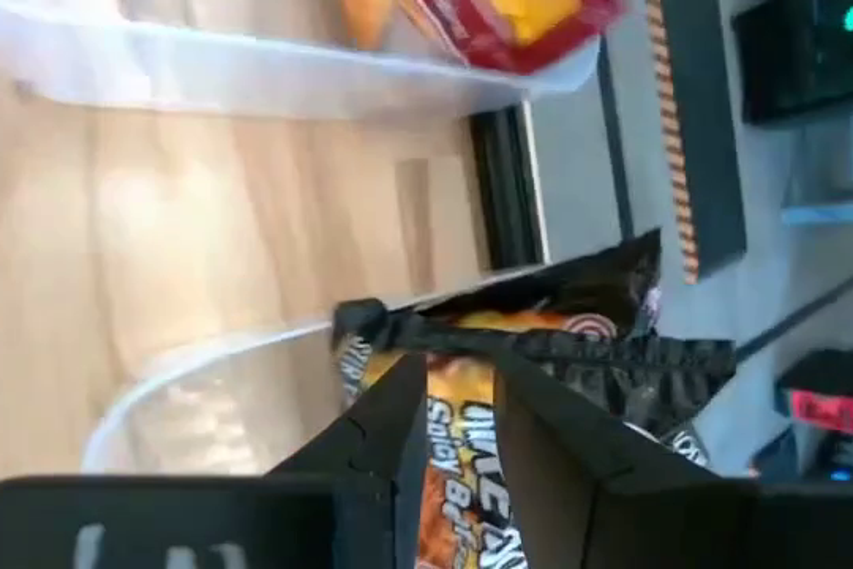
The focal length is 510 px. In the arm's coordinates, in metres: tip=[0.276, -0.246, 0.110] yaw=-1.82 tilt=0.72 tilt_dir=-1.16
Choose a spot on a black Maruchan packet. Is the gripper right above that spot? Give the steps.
Black Maruchan packet: at (567, 315)
Where the gripper would land: (277, 347)
Offset right in the image ≈ 0.074 m
Offset up in the image ≈ 0.013 m
Image right, in the arm's axes = (cos(yaw), sin(yaw)) = (cos(-1.82), sin(-1.82)) = (-0.247, -0.969)
Image up, in the arm's axes = (-sin(yaw), cos(yaw)) = (0.969, -0.247)
Move = offset right * image right + offset up * image up = 0.074 * (-0.247, -0.969) + 0.013 * (0.969, -0.247) = (-0.006, -0.075) m
Target = tip + move = (0.276, -0.246) + (-0.006, -0.075) = (0.270, -0.321) m
Length of the move = sqrt((-0.006)^2 + (-0.075)^2) = 0.075 m
Lined up (within 0.02 m)? 0.075 >= 0.02, so no
